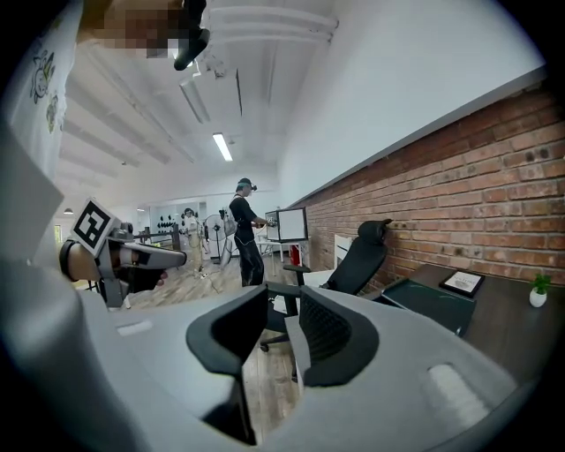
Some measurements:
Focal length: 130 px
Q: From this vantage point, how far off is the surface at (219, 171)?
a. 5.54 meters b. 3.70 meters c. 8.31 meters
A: b
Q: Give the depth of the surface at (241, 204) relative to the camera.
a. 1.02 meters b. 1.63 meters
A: b
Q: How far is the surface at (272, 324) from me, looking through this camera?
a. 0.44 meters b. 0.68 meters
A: b
